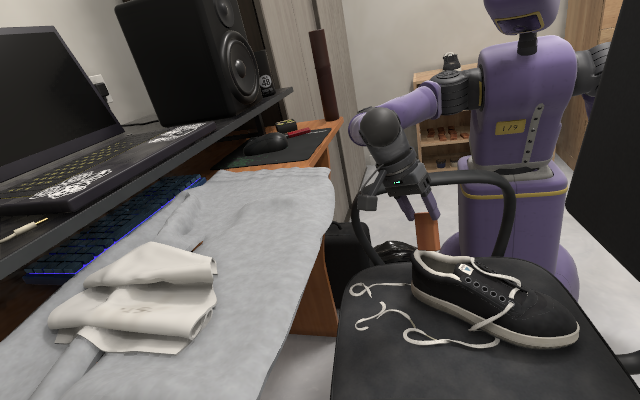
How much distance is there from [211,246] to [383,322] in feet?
1.211

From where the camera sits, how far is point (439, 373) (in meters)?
0.538

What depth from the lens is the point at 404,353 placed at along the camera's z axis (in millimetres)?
581

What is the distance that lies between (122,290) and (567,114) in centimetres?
236.5

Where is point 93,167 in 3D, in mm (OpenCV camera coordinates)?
(-358, -51, 536)

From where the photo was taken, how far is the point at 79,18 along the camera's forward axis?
1.029 metres

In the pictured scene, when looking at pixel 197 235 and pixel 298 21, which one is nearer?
pixel 197 235

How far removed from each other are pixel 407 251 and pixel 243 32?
982 millimetres

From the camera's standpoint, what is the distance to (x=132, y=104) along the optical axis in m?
1.198

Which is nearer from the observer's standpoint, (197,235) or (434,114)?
(197,235)

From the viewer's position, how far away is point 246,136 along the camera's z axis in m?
1.039

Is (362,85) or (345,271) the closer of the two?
(345,271)

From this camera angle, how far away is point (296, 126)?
1.009m

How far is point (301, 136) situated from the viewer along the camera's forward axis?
933 millimetres

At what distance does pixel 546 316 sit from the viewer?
0.526 metres

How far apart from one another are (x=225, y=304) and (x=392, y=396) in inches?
12.99

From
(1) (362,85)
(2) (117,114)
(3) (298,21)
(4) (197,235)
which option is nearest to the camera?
(4) (197,235)

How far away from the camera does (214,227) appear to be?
1.737 feet

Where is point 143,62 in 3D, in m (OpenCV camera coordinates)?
(-0.410, -0.319, 0.787)

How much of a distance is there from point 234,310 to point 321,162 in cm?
60.8

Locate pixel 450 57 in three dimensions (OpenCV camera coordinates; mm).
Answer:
(758, -828, 1969)

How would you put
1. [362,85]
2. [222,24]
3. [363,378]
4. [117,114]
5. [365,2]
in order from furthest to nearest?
[362,85] → [365,2] → [117,114] → [222,24] → [363,378]

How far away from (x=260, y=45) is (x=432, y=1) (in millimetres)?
1426
